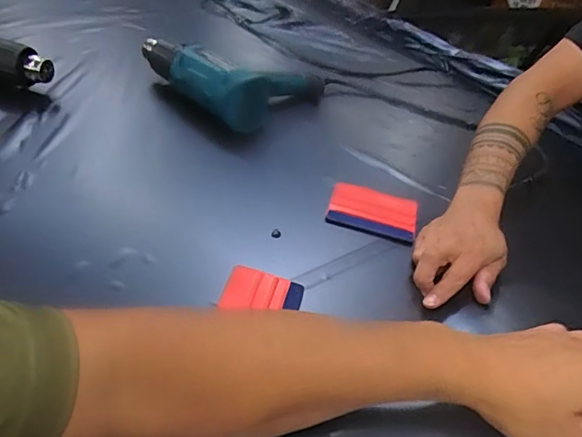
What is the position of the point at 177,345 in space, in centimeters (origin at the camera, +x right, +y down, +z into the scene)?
(-7.0, 7.8, 27.7)

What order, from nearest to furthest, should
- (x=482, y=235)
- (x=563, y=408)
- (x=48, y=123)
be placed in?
(x=563, y=408), (x=482, y=235), (x=48, y=123)

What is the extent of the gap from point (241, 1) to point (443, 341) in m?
1.086

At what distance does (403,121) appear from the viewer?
731 millimetres

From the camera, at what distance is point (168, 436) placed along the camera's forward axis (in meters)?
0.285

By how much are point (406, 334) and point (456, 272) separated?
156 millimetres

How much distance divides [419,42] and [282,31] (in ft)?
1.008

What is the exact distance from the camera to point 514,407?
0.969 ft

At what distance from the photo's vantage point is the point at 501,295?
1.542ft

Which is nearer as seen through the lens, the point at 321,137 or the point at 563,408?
the point at 563,408

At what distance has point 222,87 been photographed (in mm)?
631

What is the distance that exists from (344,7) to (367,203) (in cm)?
79.8

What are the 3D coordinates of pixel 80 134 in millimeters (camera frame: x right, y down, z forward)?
(-284, -112, 598)

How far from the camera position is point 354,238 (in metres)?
0.505

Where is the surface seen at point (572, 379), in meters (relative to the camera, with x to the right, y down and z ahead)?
(0.176, 0.101, 0.294)

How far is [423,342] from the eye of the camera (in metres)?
0.314

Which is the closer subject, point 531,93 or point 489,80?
point 531,93

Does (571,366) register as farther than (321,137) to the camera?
No

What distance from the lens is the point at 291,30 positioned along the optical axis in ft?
3.391

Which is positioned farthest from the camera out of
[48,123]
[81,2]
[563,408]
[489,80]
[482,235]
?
[81,2]

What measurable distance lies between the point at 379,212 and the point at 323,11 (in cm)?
84.8

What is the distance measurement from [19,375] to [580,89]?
682 mm

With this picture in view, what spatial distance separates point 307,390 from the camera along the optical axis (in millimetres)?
293
